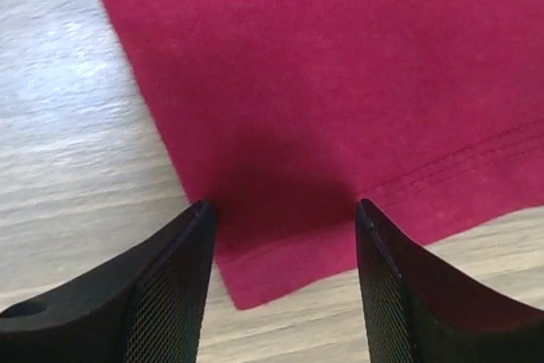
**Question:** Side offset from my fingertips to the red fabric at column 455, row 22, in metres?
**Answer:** Right 0.046 metres

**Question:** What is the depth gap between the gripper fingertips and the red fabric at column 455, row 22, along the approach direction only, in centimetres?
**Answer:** 3.0 centimetres

